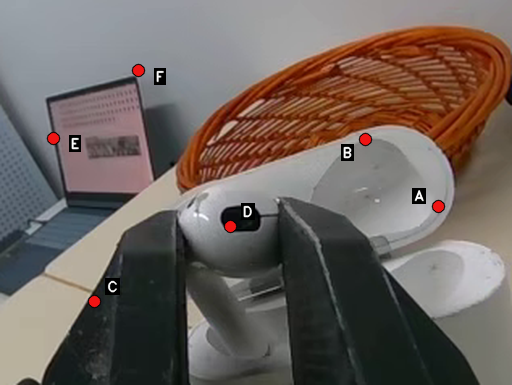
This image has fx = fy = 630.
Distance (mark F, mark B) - 37.2 in
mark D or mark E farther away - mark E
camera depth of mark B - 5.2 in
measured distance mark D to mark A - 2.1 in
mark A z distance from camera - 5.2 in
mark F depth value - 40.6 in
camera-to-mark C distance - 2.9 in
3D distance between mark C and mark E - 48.8 in
